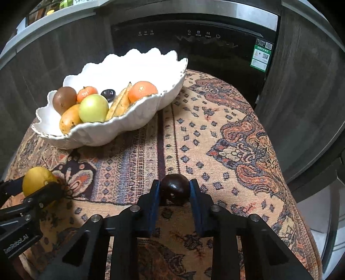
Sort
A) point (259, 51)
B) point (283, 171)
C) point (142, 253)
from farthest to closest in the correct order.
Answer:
point (283, 171), point (259, 51), point (142, 253)

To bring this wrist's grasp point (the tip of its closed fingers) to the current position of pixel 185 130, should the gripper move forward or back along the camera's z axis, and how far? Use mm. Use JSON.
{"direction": "forward", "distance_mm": 49}

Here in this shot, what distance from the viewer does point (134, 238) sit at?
0.06 metres

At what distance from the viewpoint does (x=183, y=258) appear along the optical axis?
0.09 m

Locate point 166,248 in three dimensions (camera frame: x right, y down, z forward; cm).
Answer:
(-0.7, 9.0, 9.5)

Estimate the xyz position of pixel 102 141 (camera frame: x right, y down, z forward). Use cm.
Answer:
(-7.6, -0.7, 12.8)

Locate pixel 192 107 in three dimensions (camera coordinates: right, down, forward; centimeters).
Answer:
(2.9, -6.7, 21.0)

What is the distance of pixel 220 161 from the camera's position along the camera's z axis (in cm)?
14.8

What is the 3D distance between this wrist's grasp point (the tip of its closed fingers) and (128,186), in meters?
0.05

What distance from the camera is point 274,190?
11.9cm

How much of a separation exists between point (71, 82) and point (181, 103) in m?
0.27

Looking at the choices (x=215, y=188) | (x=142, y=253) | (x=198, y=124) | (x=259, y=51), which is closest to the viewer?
(x=142, y=253)

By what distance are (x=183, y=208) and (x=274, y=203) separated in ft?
0.35

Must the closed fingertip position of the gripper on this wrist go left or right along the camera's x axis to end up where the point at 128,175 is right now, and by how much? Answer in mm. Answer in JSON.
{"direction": "left", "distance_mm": 52}

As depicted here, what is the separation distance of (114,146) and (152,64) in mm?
195

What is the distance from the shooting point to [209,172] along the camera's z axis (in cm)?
14.0

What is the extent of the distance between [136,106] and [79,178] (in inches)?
4.78

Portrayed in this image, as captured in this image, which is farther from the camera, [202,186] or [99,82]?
[99,82]

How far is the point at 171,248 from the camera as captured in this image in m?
0.10

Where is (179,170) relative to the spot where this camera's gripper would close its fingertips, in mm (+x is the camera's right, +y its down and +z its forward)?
(5, -13, 13)

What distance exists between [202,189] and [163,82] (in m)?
0.18

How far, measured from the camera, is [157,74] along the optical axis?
23.0cm

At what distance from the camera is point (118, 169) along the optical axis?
0.481 ft

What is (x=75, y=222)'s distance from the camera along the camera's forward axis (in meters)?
0.10

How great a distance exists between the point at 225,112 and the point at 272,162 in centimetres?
10.9

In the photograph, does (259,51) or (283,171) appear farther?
(283,171)

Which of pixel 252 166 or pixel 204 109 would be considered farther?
pixel 204 109
